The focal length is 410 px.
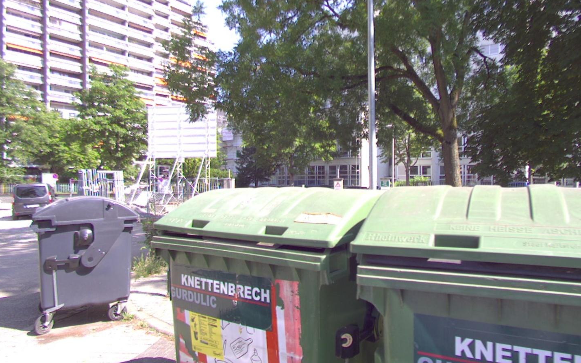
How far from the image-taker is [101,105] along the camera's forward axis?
3552 cm

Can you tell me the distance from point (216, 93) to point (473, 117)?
12.7m

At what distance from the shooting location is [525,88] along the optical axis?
14955 millimetres

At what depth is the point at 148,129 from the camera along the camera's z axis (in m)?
33.6

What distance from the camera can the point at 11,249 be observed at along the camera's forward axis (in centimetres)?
1146

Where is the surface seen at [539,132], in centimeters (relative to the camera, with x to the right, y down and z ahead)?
(881, -168, 1371)

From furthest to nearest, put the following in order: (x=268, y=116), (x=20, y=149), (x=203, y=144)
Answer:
(x=20, y=149)
(x=203, y=144)
(x=268, y=116)

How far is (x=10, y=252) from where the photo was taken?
1089 centimetres

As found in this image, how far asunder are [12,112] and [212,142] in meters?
21.1

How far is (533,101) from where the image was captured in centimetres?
1426

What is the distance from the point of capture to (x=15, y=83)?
38.5 meters

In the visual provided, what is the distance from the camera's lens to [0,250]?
1145cm

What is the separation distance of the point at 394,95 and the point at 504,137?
419cm

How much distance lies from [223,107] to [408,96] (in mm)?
6983

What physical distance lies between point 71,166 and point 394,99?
164ft

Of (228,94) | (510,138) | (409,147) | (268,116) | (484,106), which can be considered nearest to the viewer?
(228,94)

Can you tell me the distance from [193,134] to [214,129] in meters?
1.52

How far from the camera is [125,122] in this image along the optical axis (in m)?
33.0

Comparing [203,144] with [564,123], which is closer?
[564,123]

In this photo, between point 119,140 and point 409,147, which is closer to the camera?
point 119,140

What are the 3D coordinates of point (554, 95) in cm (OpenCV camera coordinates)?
(987, -312, 1446)

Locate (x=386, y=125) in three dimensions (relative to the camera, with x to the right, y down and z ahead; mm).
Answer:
(4813, -2715, 20040)

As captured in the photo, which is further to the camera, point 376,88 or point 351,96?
point 351,96
